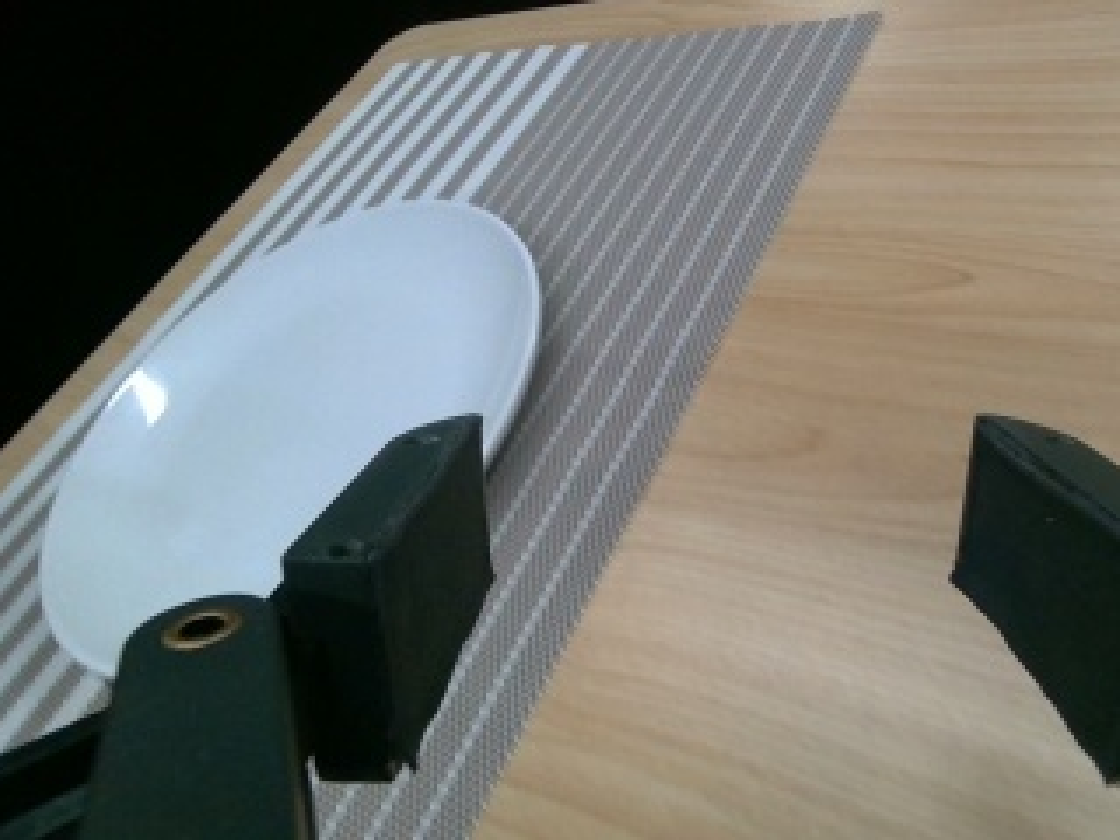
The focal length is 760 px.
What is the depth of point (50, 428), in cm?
35.3
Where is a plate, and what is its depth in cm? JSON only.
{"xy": [362, 337], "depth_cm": 30.5}
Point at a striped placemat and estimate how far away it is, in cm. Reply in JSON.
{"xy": [631, 145], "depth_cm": 31.7}
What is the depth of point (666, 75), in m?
0.342
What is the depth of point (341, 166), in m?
0.405
